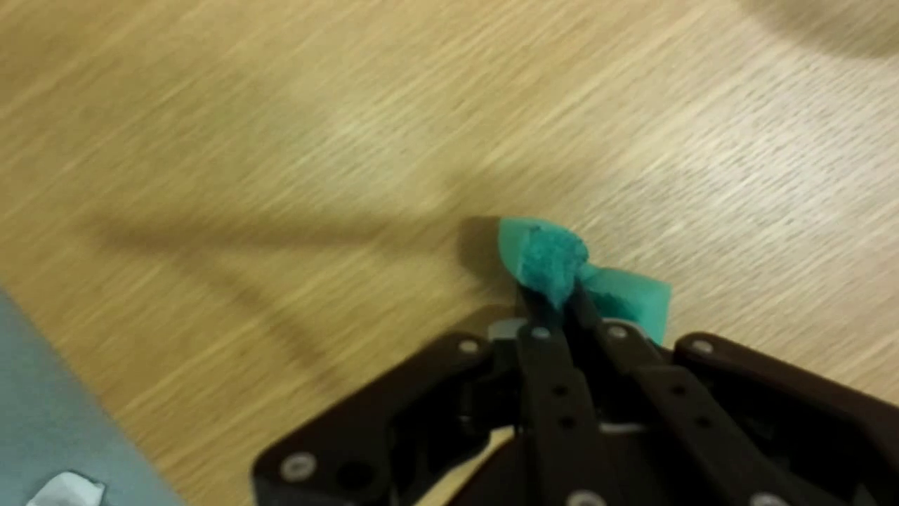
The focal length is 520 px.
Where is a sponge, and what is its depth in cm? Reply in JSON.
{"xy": [544, 254], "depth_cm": 14.9}
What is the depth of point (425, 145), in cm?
16.9
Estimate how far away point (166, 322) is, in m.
0.18
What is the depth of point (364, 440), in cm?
9.0
